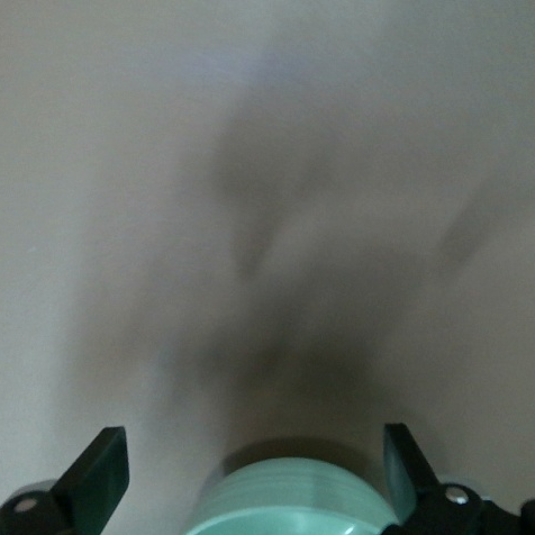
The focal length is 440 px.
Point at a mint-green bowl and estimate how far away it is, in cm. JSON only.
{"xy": [291, 497], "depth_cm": 19.9}
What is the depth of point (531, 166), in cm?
17.5
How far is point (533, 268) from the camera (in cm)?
19.3
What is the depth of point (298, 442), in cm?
24.0
